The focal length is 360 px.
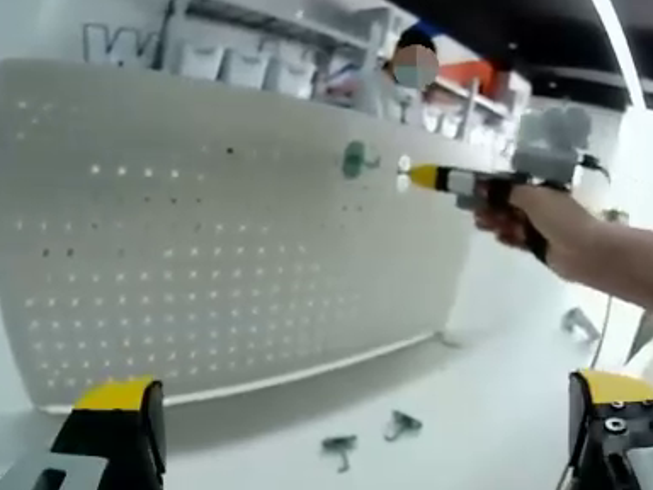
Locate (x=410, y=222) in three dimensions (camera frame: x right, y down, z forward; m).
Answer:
(0.123, -0.033, 0.520)

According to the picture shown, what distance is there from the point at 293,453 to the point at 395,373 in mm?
239

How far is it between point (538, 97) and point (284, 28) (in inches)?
160.24

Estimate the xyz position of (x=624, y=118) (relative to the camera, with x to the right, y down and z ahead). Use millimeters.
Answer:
(4166, -1698, 3553)

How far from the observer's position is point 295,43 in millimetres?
2702

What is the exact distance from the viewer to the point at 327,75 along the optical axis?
9.820 feet

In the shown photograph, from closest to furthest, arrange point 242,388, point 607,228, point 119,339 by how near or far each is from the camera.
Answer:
point 607,228 < point 119,339 < point 242,388

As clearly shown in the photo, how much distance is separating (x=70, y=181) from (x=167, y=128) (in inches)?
4.05

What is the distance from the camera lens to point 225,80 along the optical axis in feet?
6.665

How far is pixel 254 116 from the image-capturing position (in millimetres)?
334

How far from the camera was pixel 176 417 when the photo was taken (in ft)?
1.233

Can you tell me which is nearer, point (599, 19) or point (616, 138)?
point (599, 19)

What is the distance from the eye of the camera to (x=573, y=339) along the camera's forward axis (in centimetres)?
71.0

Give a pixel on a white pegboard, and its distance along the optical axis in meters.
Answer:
[223, 239], 0.365 meters

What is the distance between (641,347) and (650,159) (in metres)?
4.527

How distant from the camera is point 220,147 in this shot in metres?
0.326

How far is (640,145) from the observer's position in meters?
3.378

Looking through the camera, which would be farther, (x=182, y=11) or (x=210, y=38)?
(x=210, y=38)
